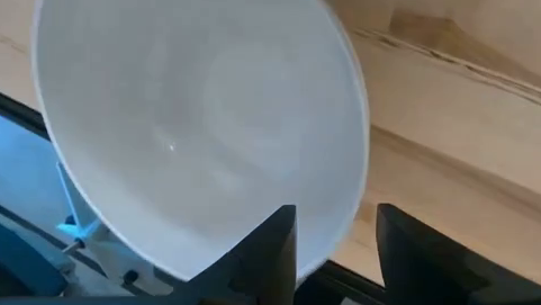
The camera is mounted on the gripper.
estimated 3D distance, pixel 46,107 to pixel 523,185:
0.219 meters.
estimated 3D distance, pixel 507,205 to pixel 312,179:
0.095 meters.
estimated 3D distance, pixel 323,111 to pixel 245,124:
0.048 meters.
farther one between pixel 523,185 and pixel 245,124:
Pixel 245,124.
